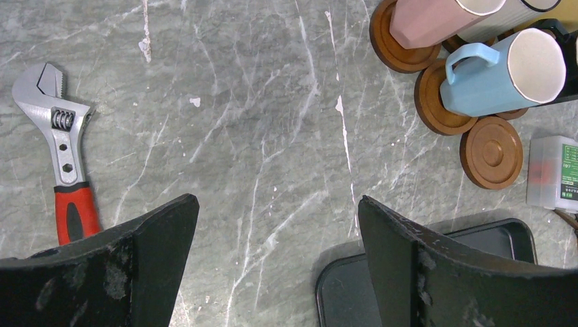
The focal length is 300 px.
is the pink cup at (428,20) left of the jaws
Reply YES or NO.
NO
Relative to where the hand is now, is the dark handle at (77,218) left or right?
Left
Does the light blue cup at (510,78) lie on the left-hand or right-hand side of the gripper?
Right
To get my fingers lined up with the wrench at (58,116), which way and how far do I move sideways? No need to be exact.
22 cm left
